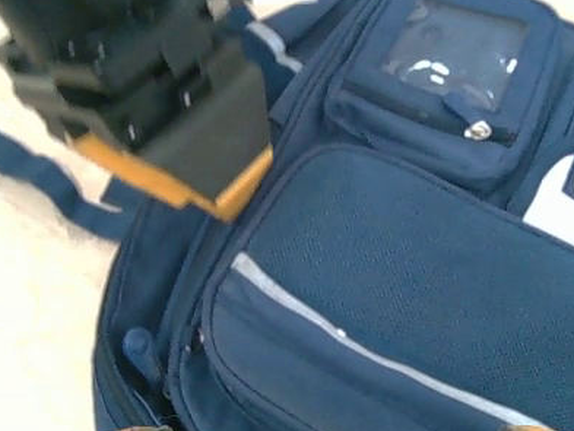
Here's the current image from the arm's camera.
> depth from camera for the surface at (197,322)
25.4 centimetres
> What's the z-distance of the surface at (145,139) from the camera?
20.0 centimetres
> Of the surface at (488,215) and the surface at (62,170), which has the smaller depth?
the surface at (488,215)
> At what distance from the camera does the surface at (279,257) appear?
25.8 centimetres
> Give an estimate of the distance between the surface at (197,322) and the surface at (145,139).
9.1 centimetres
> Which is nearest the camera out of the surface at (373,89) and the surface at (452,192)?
the surface at (452,192)
